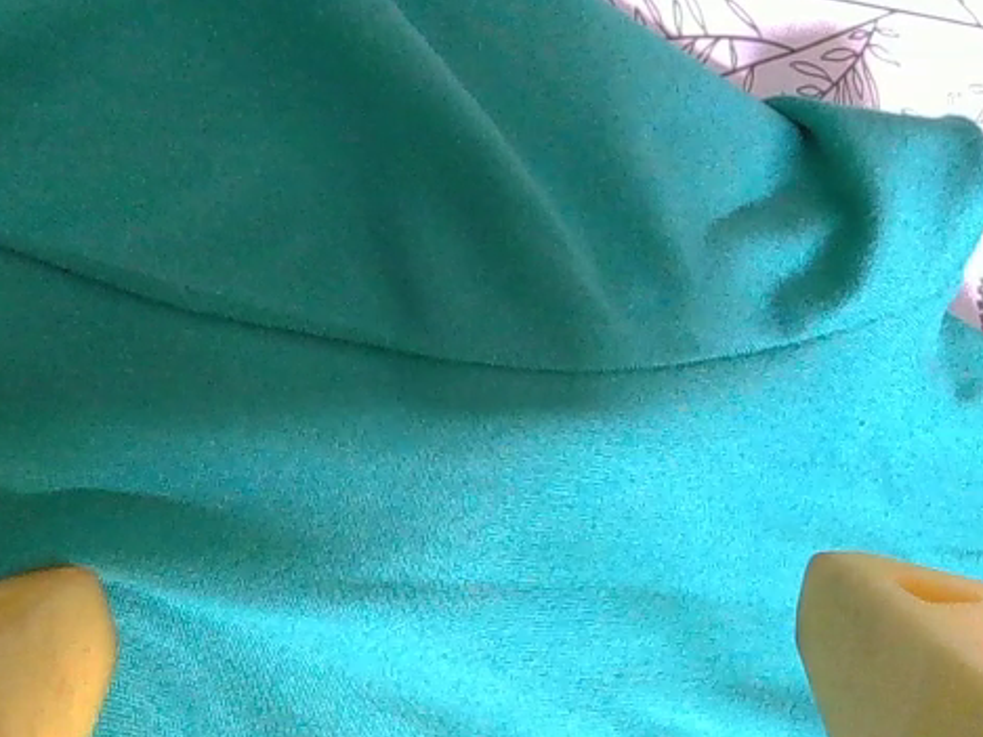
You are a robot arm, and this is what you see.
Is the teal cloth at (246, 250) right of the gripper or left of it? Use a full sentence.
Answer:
Compared with the jaws, the teal cloth at (246, 250) is off to the left.
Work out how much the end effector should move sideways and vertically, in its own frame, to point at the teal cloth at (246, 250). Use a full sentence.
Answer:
Aligning the claw with the teal cloth at (246, 250) in gripper coordinates takes 2.4cm left and 3.5cm up.
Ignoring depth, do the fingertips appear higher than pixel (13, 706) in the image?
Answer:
Yes.
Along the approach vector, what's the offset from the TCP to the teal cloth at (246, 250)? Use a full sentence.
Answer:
Depth-wise, along the approach, the teal cloth at (246, 250) lies in front of the fingers by 1.9cm.
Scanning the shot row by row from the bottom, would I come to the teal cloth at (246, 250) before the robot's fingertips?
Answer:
No.
